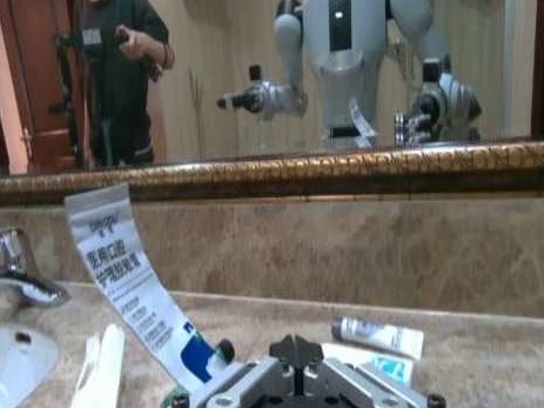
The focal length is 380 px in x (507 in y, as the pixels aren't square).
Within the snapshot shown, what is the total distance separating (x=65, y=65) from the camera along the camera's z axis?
1666 millimetres

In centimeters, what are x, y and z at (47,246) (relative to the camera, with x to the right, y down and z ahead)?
(-47.6, 6.8, 81.1)

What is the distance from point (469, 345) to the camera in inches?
18.19

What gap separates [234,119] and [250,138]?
0.550ft

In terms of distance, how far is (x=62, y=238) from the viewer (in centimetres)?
79.0

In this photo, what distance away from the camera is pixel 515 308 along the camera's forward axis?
489 mm

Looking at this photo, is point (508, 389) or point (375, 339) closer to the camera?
point (508, 389)

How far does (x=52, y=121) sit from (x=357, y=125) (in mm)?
1955

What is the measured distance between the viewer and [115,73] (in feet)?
5.62

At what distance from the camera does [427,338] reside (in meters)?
0.48

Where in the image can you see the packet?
(131, 280)

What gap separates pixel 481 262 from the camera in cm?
49.9

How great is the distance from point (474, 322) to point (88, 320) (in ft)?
1.98

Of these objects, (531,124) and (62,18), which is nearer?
(531,124)

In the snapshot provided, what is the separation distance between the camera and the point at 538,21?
53.81 inches

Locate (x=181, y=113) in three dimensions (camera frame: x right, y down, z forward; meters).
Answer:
(-0.574, -0.426, 2.463)

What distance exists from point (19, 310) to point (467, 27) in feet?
9.21

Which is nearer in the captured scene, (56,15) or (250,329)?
(250,329)
